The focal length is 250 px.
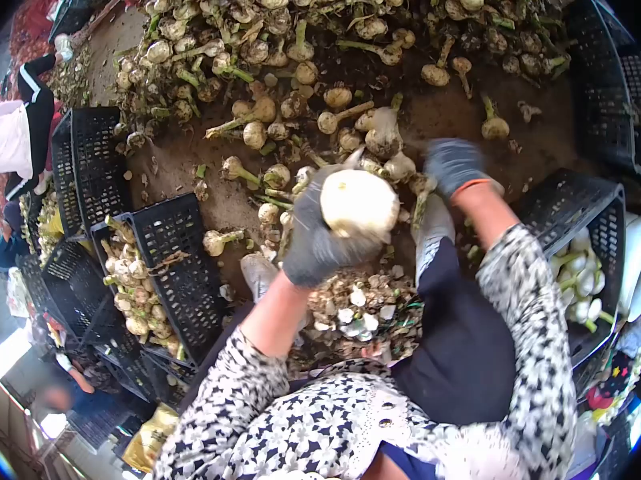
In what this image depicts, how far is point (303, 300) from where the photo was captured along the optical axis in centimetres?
26.2

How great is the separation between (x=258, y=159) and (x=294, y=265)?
403 mm

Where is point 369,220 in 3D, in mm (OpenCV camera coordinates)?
(39, -16, 192)

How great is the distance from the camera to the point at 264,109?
447 millimetres

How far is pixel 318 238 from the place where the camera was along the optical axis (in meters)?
0.20

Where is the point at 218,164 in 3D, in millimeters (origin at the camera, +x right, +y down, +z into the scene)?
(-262, -196, 577)

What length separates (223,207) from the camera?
0.62m

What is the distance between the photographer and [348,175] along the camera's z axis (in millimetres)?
209

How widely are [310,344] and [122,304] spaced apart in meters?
0.59

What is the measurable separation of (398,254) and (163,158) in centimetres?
73.2

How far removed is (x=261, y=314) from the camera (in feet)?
0.87

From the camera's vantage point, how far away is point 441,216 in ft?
1.52

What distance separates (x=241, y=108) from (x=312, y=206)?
0.39m

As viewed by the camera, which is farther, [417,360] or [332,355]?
[332,355]

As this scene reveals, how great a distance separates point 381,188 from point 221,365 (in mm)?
271

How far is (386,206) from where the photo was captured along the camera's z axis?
0.20m

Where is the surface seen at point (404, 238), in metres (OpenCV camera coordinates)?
(0.187, -0.004, 0.529)

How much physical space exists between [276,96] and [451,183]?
1.306ft

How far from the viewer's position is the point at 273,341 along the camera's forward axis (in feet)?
0.86

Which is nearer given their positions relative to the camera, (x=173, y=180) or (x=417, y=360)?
(x=417, y=360)
